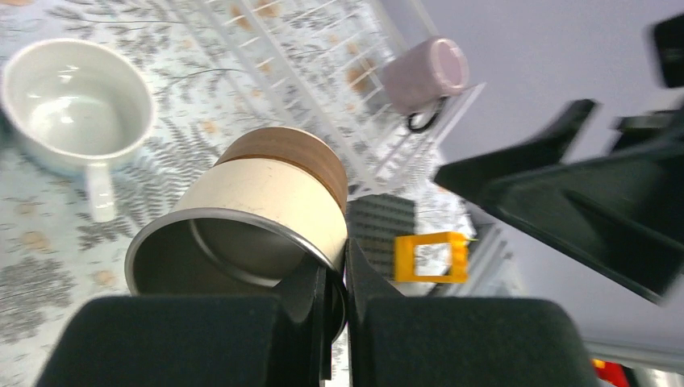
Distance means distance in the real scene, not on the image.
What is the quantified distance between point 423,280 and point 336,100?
287 millimetres

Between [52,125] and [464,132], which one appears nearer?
[52,125]

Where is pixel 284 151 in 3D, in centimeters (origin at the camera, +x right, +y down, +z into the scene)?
(-2.4, -1.8, 14.1)

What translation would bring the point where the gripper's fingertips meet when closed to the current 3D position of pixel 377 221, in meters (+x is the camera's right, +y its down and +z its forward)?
(0.050, 0.016, 0.349)

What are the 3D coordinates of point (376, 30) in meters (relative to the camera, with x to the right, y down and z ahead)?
(0.055, -0.285, 0.589)

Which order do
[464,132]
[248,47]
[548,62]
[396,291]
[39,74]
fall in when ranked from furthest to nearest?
[464,132]
[548,62]
[248,47]
[39,74]
[396,291]

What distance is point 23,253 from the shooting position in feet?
0.889

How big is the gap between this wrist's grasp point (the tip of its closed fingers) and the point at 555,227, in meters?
0.095

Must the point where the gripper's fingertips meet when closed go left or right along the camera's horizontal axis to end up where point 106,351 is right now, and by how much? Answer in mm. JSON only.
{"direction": "left", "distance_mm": 20}

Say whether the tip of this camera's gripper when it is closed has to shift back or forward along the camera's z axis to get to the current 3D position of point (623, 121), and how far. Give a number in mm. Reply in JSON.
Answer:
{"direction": "forward", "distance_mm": 70}

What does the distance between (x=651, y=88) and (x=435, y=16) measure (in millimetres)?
336

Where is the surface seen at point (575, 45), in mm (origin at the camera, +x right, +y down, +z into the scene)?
(338, -221, 500)

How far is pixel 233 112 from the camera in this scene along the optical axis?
0.402 m

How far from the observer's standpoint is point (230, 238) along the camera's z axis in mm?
152

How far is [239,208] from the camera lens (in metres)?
0.105

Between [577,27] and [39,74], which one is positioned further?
[577,27]

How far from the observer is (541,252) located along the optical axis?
0.689 m

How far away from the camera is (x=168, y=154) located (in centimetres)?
35.1

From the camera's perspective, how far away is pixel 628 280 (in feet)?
0.471

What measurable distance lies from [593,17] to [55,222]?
0.671m

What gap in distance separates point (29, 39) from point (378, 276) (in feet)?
1.248

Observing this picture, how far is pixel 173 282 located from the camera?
13.7 cm

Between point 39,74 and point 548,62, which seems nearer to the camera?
point 39,74

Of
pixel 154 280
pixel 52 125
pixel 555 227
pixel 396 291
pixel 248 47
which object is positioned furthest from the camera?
pixel 248 47

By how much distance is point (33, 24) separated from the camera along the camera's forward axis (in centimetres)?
30.1

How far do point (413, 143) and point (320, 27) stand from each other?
232 mm

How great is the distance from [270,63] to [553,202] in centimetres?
39.1
